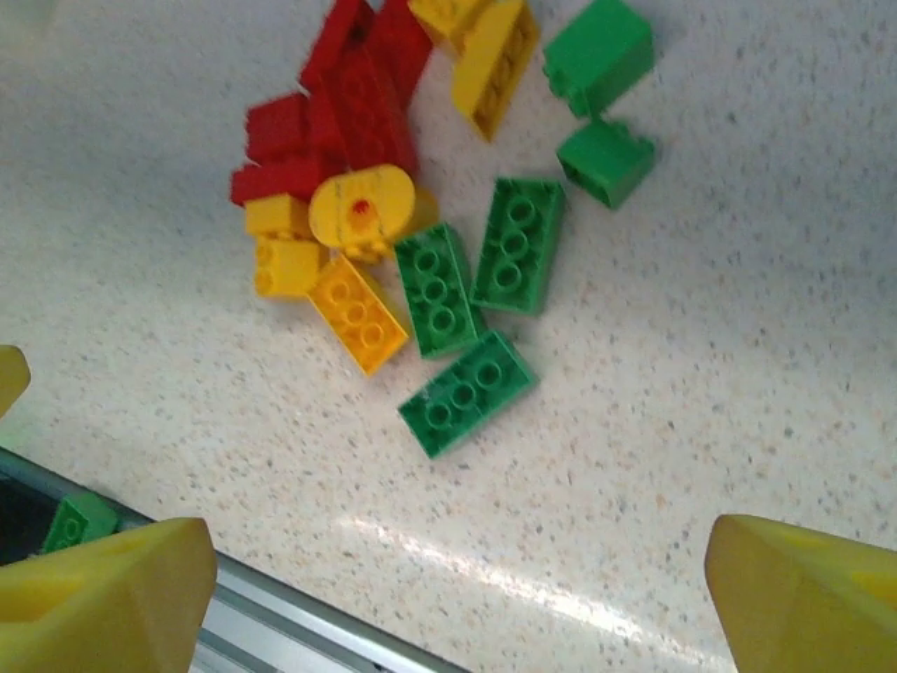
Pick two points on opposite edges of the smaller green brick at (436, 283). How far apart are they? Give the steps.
Physical size ~ 6.3 cm
Opposite edges: (421, 232), (456, 350)
Size in pixels = sqrt((456 - 421)**2 + (350 - 232)**2) = 123 px
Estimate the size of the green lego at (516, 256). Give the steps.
Physical size ~ 6.3 cm
Opposite edges: (505, 308), (533, 179)
Size in pixels = sqrt((533 - 505)**2 + (308 - 179)**2) = 132 px
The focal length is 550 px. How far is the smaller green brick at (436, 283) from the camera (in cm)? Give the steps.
Depth = focal length * physical size / size in pixels = 550 * 6.3 / 123 = 28.2 cm
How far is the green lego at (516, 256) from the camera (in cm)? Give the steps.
Depth = focal length * physical size / size in pixels = 550 * 6.3 / 132 = 26.2 cm
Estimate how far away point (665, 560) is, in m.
0.243
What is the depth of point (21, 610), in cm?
7.1
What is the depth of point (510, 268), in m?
0.265
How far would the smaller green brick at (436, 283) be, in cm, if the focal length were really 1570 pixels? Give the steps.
Depth = focal length * physical size / size in pixels = 1570 * 6.3 / 123 = 80.4 cm
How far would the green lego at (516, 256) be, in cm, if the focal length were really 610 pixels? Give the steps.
Depth = focal length * physical size / size in pixels = 610 * 6.3 / 132 = 29.1 cm
